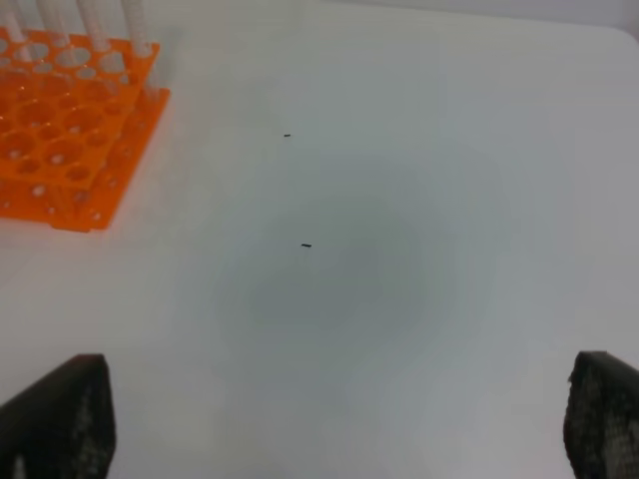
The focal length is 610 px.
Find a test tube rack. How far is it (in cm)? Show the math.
Position in the image: (81, 117)
Opposite edges: (76, 229), (86, 36)
Size in the image = sqrt((86 - 76)^2 + (229 - 36)^2) = 193 px
Real size: about 16.1 cm
Depth = focal length * real size / size in the image = 610 * 16.1 / 193 = 50.9 cm
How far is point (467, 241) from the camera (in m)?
0.472
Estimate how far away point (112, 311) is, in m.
0.426
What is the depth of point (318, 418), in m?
0.381
